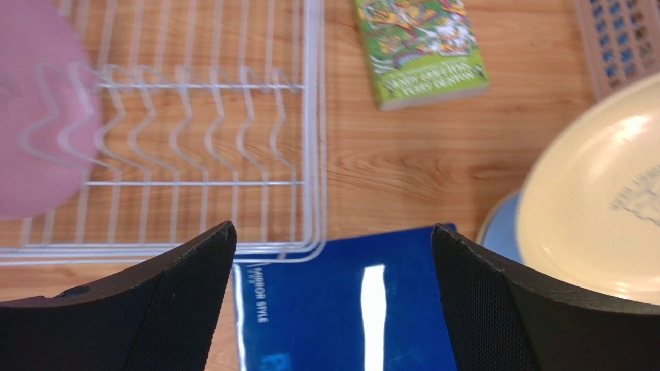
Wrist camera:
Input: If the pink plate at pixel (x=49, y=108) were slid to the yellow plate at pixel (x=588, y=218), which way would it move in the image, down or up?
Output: down
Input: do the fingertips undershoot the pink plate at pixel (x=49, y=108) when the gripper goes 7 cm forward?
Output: yep
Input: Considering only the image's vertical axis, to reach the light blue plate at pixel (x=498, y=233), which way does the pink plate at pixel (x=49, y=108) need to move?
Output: down
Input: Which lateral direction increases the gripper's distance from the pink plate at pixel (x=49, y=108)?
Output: right
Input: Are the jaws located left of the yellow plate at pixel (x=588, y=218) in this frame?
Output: yep
